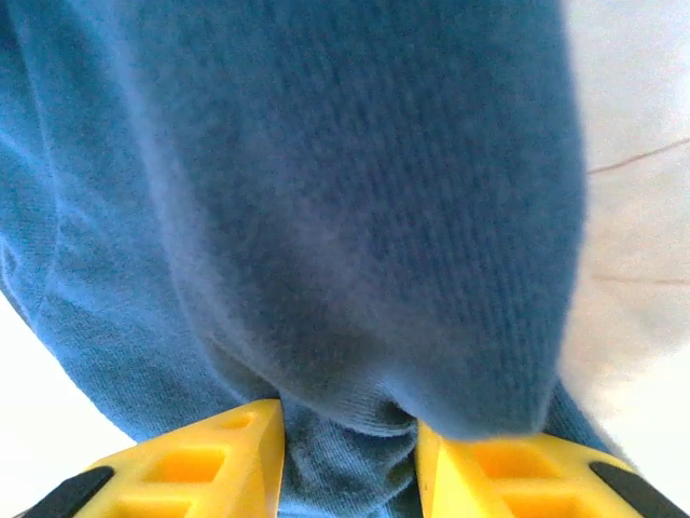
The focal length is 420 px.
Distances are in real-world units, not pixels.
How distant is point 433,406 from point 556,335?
2.2cm

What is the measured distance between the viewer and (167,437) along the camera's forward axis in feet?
0.236

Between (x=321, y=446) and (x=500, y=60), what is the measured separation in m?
0.071

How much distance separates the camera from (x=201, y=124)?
0.203 ft

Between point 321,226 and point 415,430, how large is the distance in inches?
1.78

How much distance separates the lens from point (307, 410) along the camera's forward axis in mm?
82

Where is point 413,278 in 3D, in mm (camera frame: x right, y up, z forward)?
(11, -3, 62)

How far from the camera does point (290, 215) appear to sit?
0.211ft

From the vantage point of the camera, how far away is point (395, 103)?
53 mm

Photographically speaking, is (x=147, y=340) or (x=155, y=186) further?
(x=147, y=340)

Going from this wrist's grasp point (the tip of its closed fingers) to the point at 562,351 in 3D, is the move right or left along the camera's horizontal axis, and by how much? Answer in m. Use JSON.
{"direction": "right", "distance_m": 0.035}

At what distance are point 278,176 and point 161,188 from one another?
0.023 meters

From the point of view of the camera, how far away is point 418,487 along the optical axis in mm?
87

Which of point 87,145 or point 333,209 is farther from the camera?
point 87,145

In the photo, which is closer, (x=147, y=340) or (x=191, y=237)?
(x=191, y=237)

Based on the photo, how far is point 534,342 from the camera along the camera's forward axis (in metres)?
0.062

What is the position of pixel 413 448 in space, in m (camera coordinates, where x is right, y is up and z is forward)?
(0.015, -0.038, 0.085)

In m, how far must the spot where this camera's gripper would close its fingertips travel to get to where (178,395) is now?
0.047

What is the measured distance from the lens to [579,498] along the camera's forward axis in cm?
5.5

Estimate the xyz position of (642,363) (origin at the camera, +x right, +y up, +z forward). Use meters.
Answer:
(0.045, -0.015, 0.063)

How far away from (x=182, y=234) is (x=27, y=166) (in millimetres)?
62

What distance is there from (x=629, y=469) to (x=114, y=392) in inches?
4.50

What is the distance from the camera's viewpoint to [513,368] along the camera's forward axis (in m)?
0.063

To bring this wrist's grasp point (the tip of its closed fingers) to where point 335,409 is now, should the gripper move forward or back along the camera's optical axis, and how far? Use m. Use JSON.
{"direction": "back", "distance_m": 0.018}

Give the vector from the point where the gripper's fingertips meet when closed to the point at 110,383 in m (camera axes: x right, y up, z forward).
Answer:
(-0.063, 0.002, 0.019)
